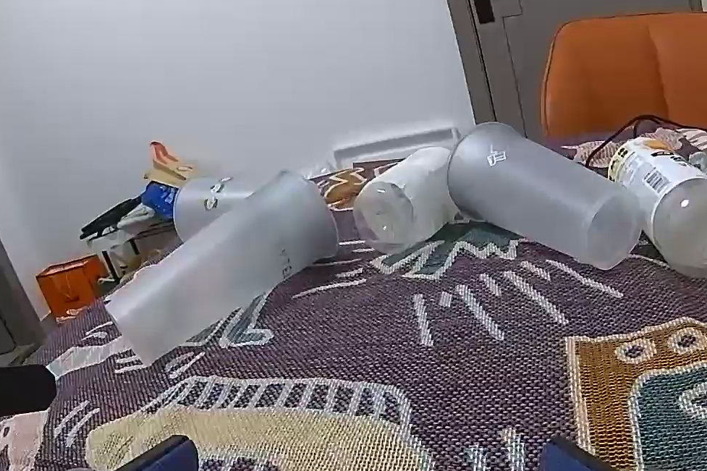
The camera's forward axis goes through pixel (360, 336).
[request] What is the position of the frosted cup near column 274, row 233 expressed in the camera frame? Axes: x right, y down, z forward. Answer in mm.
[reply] (-68, -64, 411)
